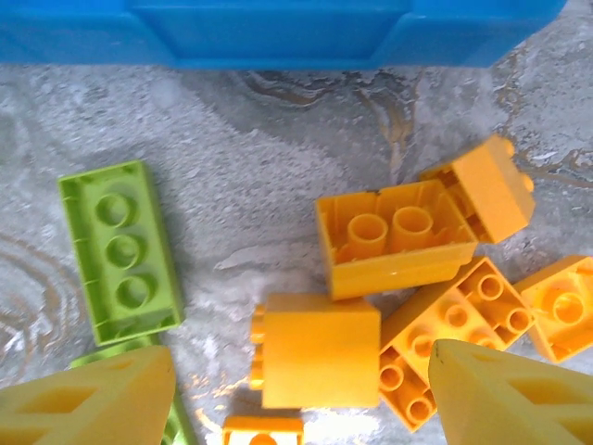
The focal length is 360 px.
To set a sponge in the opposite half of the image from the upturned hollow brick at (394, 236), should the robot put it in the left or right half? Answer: left
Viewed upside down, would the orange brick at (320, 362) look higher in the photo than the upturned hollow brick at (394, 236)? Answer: yes
